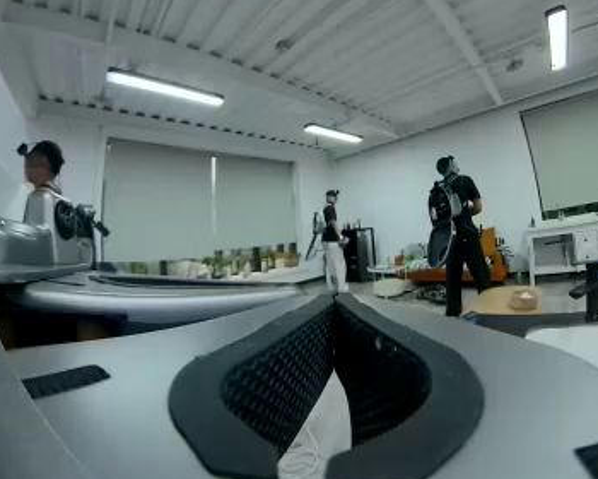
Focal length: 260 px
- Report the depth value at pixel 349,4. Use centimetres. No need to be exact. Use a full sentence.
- From the viewpoint of this photo, pixel 349,4 is 144 cm away.
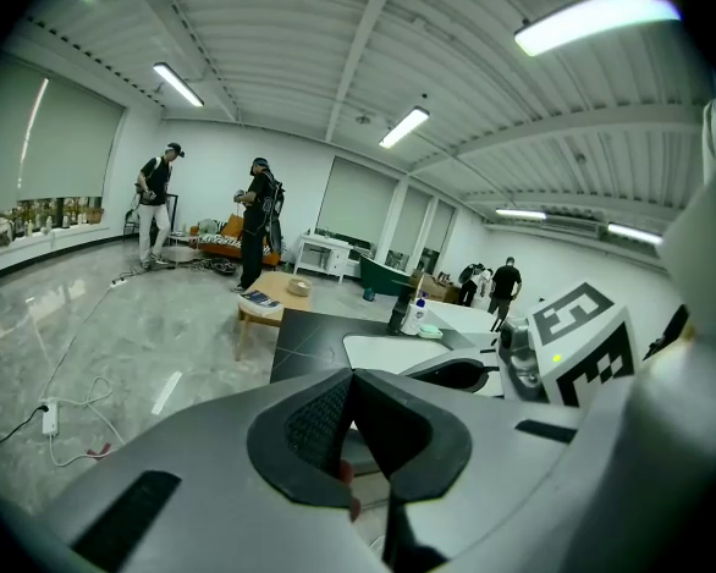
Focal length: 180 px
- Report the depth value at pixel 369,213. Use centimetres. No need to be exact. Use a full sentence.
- From the viewpoint of this photo, pixel 369,213 is 396 cm away.
